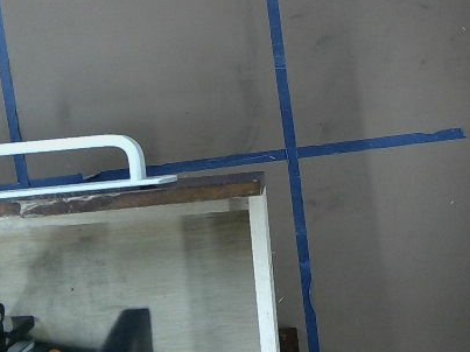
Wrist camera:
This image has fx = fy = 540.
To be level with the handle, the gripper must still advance 0.18m.
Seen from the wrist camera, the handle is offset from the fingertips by 0.12m left.
